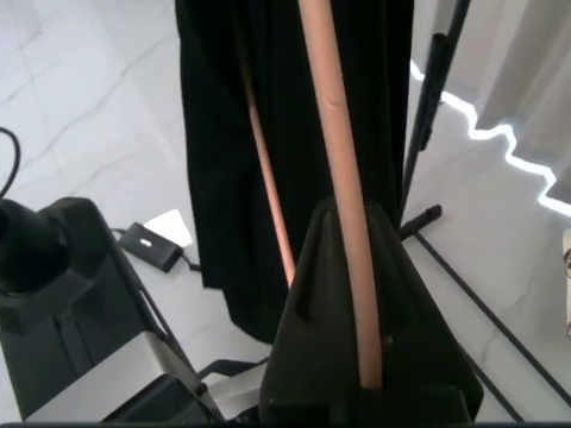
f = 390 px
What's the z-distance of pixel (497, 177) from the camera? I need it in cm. Pixel (497, 177) sits about 121.8 cm away.
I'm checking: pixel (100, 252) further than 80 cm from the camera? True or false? false
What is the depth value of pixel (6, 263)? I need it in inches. About 15.4 in.
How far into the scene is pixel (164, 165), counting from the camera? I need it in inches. Depth: 56.1 in.
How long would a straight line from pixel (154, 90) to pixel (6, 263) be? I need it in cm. It's about 136.2 cm.
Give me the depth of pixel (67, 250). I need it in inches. Estimated at 17.2 in.
